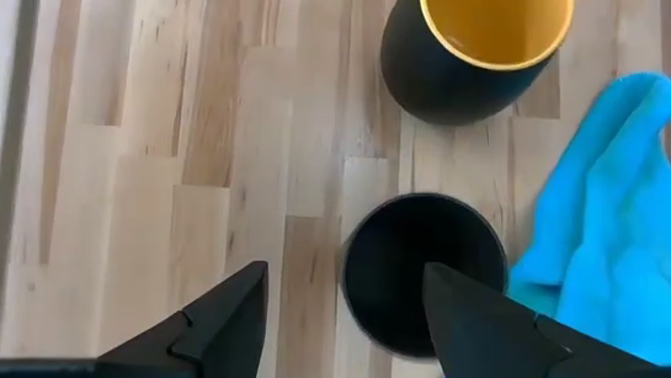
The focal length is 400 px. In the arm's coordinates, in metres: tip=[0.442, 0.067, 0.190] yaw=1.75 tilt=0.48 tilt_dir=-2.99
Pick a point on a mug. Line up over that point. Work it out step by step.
Mug: pixel (474, 38)
Going straight down, the gripper lands at: (328, 272)
Offset right in the image ~ 0.109 m
Offset up in the image ~ 0.172 m
Image right, in the arm's axes = (cos(yaw), sin(yaw)) = (cos(1.75), sin(1.75)) = (-0.178, 0.984)
Image up, in the arm's axes = (-sin(yaw), cos(yaw)) = (-0.984, -0.178)
Move = offset right * image right + offset up * image up = 0.109 * (-0.178, 0.984) + 0.172 * (-0.984, -0.178) = (-0.189, 0.077) m
Goal = tip + move = (0.442, 0.067) + (-0.189, 0.077) = (0.253, 0.144) m
Distance to move = sqrt((-0.189)**2 + 0.077**2) = 0.204 m
Lined up to begin with (within 0.02 m)? 0.204 >= 0.02, so no
